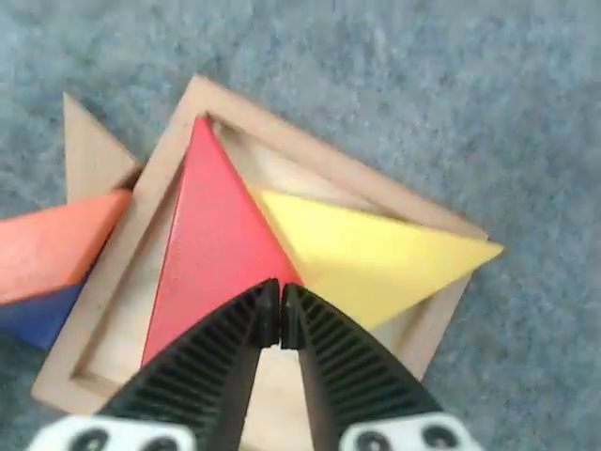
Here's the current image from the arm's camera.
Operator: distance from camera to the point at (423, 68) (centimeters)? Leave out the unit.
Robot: 17.2
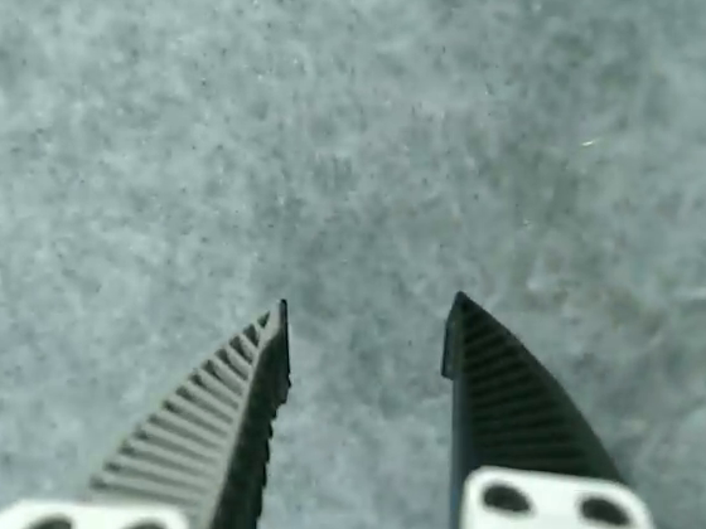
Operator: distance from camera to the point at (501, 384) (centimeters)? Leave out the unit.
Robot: 10.0
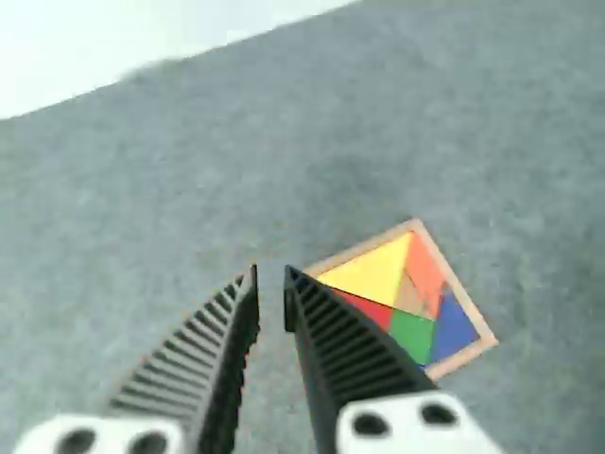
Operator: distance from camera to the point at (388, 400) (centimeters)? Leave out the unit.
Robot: 7.5
